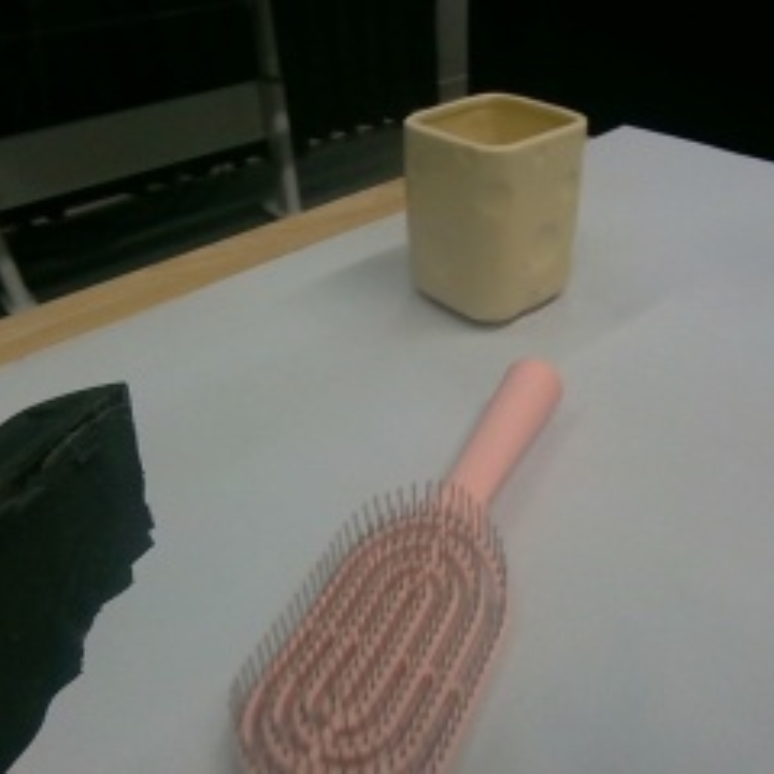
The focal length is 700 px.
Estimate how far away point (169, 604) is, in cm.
27.4
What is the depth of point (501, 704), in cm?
23.8
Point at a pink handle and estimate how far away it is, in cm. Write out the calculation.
Position in the image: (527, 398)
Edges: (481, 414), (531, 444)
Apparent size = sqrt((531 - 481)^2 + (444 - 414)^2) = 58 px
True size ≈ 2.6 cm
Distance from the camera = focal length * true size / apparent size = 700 * 2.6 / 58 = 31.4 cm
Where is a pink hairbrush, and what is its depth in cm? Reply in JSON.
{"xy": [359, 682], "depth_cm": 23.1}
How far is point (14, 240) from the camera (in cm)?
197.2
